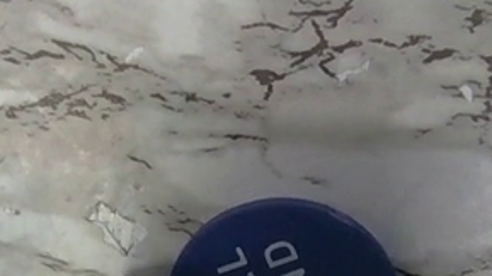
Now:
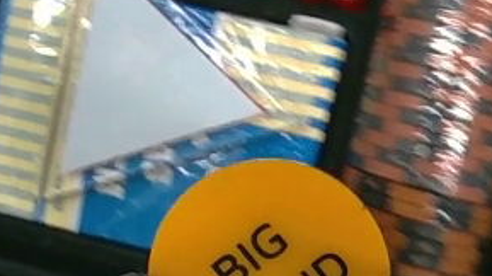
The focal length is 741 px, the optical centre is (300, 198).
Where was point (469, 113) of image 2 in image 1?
out of view
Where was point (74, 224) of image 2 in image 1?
out of view
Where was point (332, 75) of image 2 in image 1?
out of view
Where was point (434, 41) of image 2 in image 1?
out of view
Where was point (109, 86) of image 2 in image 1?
out of view
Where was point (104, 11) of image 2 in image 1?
out of view
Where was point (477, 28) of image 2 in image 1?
out of view
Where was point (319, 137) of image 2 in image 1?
out of view
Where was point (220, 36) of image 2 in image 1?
out of view
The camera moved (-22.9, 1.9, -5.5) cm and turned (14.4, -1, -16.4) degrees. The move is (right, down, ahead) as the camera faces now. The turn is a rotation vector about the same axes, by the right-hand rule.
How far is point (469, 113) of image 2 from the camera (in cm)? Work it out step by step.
Same point in image 1: out of view, so can't triangulate
Depth by eye ≈ 16.5 cm
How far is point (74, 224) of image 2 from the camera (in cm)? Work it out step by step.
Same point in image 1: out of view, so can't triangulate
Depth by eye ≈ 19.6 cm
